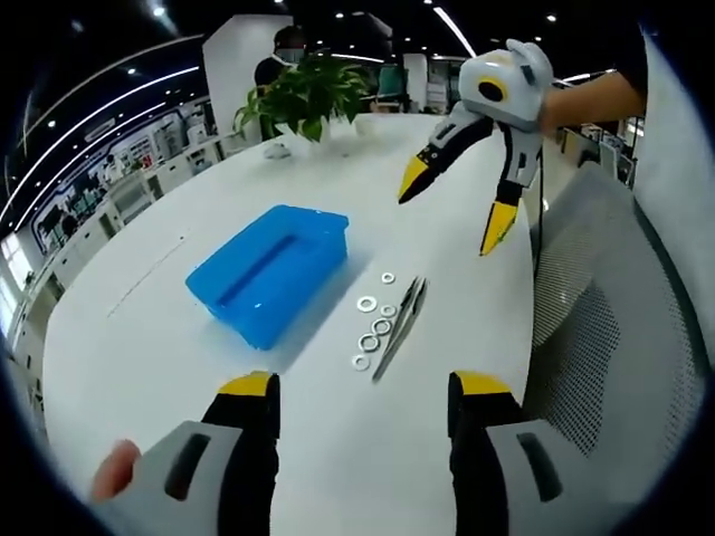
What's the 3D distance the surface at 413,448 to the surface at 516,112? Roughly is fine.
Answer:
276 millimetres
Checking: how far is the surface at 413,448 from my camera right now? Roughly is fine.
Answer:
133 millimetres
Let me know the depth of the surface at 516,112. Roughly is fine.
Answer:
131 millimetres
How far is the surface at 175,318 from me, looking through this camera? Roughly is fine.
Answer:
234 millimetres
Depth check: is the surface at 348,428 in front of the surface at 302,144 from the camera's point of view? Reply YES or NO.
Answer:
YES
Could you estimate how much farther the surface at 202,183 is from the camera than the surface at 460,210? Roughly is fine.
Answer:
302 millimetres
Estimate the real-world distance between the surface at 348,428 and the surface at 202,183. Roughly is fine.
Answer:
877 millimetres
